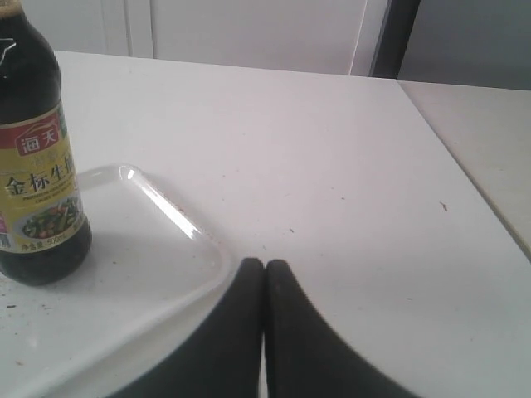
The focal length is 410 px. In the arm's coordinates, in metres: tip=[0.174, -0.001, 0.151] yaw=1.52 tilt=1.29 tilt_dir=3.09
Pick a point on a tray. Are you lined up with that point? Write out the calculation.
Tray: at (152, 263)
Spot straight below the gripper: below the picture
Gap right in the picture ≈ -0.082 m
Gap up in the picture ≈ 0.150 m
Picture right, in the arm's axes = (cos(yaw), sin(yaw)) = (cos(1.52), sin(1.52)) = (0.051, 0.999)
Picture up, in the arm's axes = (-sin(yaw), cos(yaw)) = (-0.999, 0.051)
Move = gap right · picture right + gap up · picture up = -0.082 · (0.051, 0.999) + 0.150 · (-0.999, 0.051) = (-0.154, -0.074) m
Goal = tip + move = (0.174, -0.001) + (-0.154, -0.074) = (0.020, -0.075) m
Length of the move = √((-0.154)² + (-0.074)²) = 0.171 m
Lined up (within 0.02 m)? 0.171 ≥ 0.02, so no
